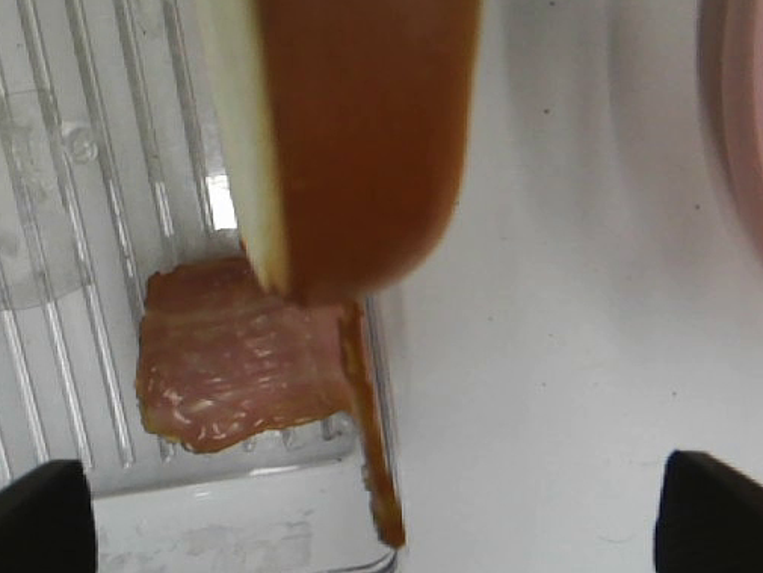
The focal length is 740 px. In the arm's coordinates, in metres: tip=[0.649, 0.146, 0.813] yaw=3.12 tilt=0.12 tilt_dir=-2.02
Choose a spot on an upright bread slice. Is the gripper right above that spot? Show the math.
Upright bread slice: pixel (349, 120)
Going straight down, the gripper lands at: (358, 390)
Error right in the picture ≈ -0.006 m
Error up in the picture ≈ 0.061 m
Picture right, in the arm's axes = (cos(yaw), sin(yaw)) = (cos(3.12), sin(3.12)) = (-1.000, 0.022)
Picture up, in the arm's axes = (-sin(yaw), cos(yaw)) = (-0.022, -1.000)
Move = error right * picture right + error up * picture up = -0.006 * (-1.000, 0.022) + 0.061 * (-0.022, -1.000) = (0.005, -0.061) m
Goal = tip + move = (0.649, 0.146) + (0.005, -0.061) = (0.654, 0.085) m
Length of the move = sqrt(0.005^2 + (-0.061)^2) = 0.061 m
Lined up (within 0.02 m)? 0.061 >= 0.02, so no
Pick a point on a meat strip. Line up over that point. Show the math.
Meat strip: pixel (244, 369)
Going straight down, the gripper lands at: (358, 390)
Error right in the picture ≈ -0.027 m
Error up in the picture ≈ 0.001 m
Picture right, in the arm's axes = (cos(yaw), sin(yaw)) = (cos(3.12), sin(3.12)) = (-1.000, 0.022)
Picture up, in the arm's axes = (-sin(yaw), cos(yaw)) = (-0.022, -1.000)
Move = error right * picture right + error up * picture up = -0.027 * (-1.000, 0.022) + 0.001 * (-0.022, -1.000) = (0.027, -0.002) m
Goal = tip + move = (0.649, 0.146) + (0.027, -0.002) = (0.676, 0.144) m
Length of the move = sqrt(0.027^2 + (-0.002)^2) = 0.027 m
Lined up before moving (within 0.02 m)? 0.027 >= 0.02, so no
